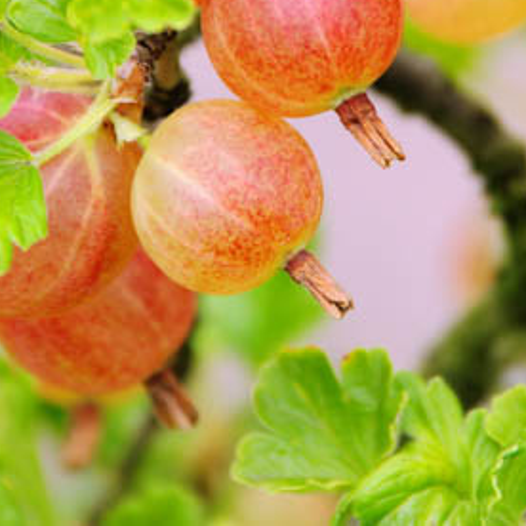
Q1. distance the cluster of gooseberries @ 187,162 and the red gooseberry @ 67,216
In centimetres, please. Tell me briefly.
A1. The cluster of gooseberries @ 187,162 and the red gooseberry @ 67,216 sit about 1.5cm from each other.

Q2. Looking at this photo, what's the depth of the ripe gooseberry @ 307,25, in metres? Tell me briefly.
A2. The depth of the ripe gooseberry @ 307,25 is 0.202m.

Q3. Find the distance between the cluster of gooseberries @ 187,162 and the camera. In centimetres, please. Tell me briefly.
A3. In camera coordinates, the cluster of gooseberries @ 187,162 has a depth of 20.7cm.

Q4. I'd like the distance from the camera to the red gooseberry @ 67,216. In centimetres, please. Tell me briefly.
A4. In camera coordinates, the red gooseberry @ 67,216 has a depth of 21.5cm.

